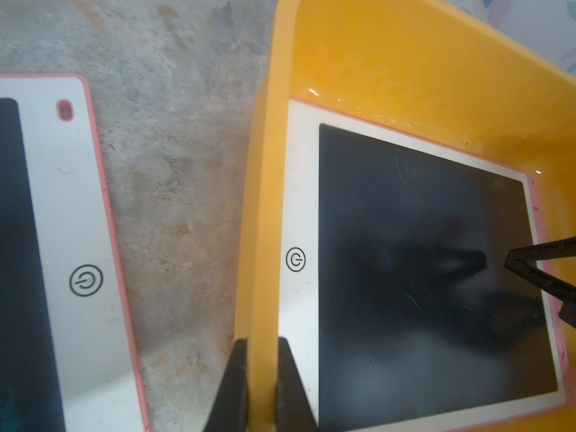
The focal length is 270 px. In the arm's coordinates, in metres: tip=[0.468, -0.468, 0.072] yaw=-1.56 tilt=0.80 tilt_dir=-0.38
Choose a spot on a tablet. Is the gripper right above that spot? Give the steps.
Tablet: pixel (11, 350)
Going straight down, the gripper lands at: (225, 325)
Gap right in the image ~ -0.088 m
Gap up in the image ~ -0.002 m
Image right, in the arm's axes = (cos(yaw), sin(yaw)) = (cos(-1.56), sin(-1.56)) = (0.011, -1.000)
Image up, in the arm's axes = (-sin(yaw), cos(yaw)) = (1.000, 0.011)
Move = gap right * image right + gap up * image up = -0.088 * (0.011, -1.000) + (-0.002) * (1.000, 0.011) = (-0.003, 0.088) m
Target = tip + move = (0.468, -0.468) + (-0.003, 0.088) = (0.465, -0.380) m
Length of the move = sqrt((-0.003)**2 + 0.088**2) = 0.088 m
Lined up (within 0.02 m)? 0.088 >= 0.02, so no
